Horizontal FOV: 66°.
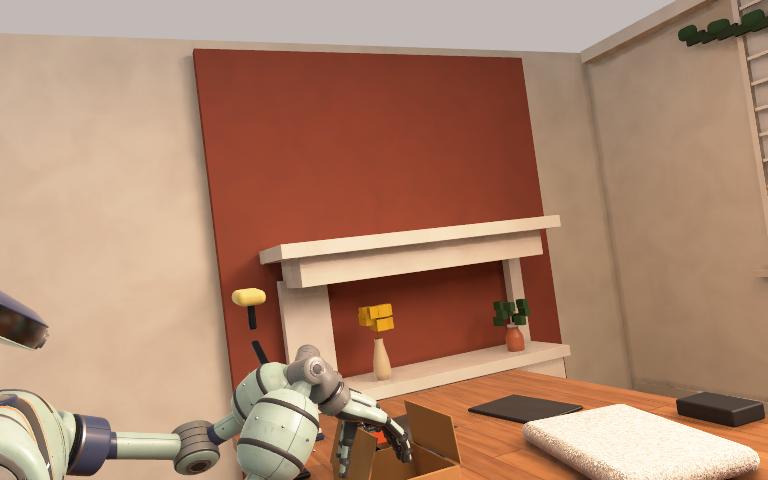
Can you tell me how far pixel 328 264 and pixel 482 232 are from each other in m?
1.012

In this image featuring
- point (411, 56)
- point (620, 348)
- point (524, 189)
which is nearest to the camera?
point (411, 56)

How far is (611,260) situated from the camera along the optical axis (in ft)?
16.517

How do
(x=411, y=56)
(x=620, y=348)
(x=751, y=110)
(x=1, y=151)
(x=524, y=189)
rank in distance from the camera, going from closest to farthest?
(x=1, y=151)
(x=751, y=110)
(x=411, y=56)
(x=524, y=189)
(x=620, y=348)

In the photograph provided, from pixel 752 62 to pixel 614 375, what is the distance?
2571mm

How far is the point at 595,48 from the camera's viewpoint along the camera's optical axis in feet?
15.922

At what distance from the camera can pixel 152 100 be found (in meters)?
3.666

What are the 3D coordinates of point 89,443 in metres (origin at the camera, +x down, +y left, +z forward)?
(0.373, 0.540, 1.090)

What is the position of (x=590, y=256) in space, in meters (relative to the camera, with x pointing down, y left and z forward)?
(0.137, -1.717, 4.947)

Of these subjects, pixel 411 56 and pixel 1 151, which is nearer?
pixel 1 151

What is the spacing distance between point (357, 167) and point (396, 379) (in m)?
1.437

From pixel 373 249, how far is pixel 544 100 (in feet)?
7.475

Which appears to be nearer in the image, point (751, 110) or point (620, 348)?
point (751, 110)

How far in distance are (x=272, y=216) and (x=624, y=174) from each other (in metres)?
2.893

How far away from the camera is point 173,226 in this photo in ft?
11.972

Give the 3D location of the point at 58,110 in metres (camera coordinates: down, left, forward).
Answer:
(-0.752, 1.889, 3.452)

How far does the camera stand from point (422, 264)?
12.047ft

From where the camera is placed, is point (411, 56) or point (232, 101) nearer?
point (232, 101)

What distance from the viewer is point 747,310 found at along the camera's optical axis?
4.003 meters

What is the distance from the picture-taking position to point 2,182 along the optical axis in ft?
10.854

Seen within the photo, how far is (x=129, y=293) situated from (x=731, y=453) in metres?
3.160

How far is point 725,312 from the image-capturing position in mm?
4151

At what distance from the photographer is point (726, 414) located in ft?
5.519
